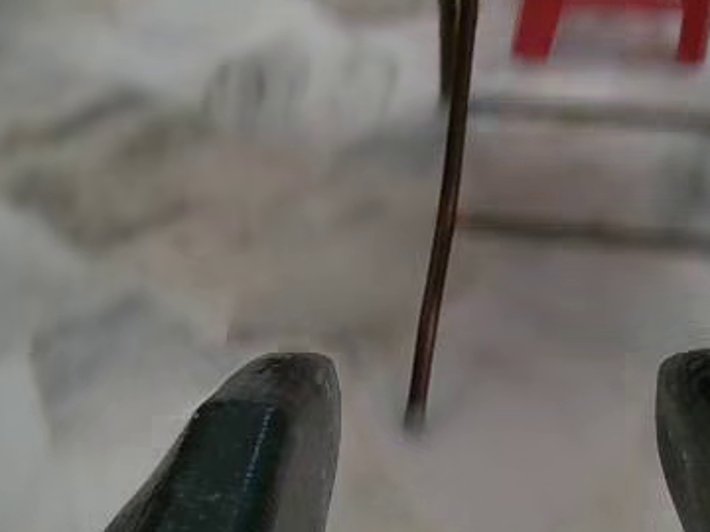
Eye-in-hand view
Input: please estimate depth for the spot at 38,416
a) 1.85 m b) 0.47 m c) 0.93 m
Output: c)
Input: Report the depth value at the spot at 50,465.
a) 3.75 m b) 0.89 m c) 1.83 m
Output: b)
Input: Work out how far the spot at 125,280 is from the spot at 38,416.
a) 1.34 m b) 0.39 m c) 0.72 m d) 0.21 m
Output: d)
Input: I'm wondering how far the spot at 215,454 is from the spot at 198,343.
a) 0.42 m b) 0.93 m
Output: b)
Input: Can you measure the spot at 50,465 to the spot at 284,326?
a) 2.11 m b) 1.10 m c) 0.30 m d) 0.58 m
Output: c)
